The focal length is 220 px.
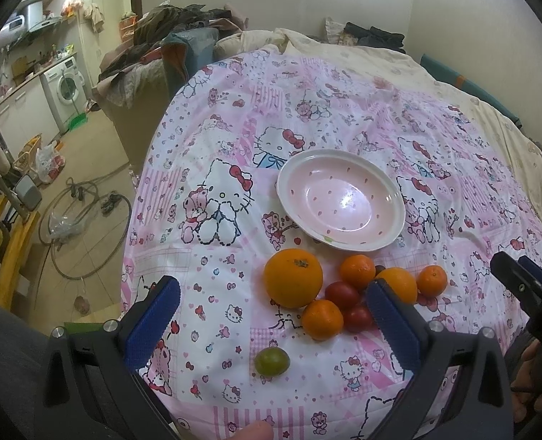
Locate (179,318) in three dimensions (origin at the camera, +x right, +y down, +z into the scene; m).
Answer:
(-0.091, 0.099, 0.192)

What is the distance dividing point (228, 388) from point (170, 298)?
131 millimetres

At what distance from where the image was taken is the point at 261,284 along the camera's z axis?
0.230m

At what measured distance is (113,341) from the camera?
0.052 metres

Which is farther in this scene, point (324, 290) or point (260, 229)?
point (260, 229)

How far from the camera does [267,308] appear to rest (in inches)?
8.40

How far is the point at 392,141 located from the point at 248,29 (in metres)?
1.237

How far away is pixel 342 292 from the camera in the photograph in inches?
8.62

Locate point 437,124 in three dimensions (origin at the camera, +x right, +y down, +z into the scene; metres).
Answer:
(0.548, -0.310, 0.520)

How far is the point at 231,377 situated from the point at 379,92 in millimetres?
745

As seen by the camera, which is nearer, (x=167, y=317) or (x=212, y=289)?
(x=167, y=317)

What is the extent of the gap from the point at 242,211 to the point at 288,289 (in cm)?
11.8

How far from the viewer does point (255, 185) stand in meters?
0.312

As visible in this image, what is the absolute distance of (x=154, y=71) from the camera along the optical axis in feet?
1.707

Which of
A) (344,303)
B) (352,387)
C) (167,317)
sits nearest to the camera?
(167,317)

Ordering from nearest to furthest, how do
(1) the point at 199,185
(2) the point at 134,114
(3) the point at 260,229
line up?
(3) the point at 260,229 < (1) the point at 199,185 < (2) the point at 134,114

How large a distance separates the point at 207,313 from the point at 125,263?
6.78 inches

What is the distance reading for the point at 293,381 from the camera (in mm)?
167

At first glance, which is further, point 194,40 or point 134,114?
point 134,114

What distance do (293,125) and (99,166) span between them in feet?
4.348

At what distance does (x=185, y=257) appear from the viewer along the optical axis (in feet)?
0.769

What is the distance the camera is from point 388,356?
177 millimetres

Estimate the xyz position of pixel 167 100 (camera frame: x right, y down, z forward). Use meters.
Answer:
(-0.346, -0.395, 0.597)
